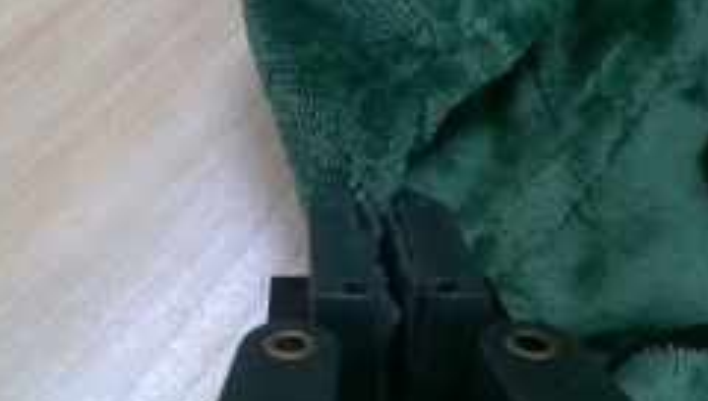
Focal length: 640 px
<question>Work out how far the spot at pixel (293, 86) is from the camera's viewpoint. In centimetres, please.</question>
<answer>It's roughly 9.4 cm from the lens.</answer>
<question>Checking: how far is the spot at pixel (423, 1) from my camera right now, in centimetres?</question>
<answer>Its depth is about 9.6 cm.</answer>
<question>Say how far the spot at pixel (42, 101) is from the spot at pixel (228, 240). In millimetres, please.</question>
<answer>Around 60 mm.</answer>
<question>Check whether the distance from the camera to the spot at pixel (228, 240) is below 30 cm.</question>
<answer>Yes.</answer>
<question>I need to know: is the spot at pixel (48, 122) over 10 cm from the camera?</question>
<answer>Yes.</answer>
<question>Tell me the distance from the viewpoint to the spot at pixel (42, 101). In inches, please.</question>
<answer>Maybe 6.2 in.</answer>
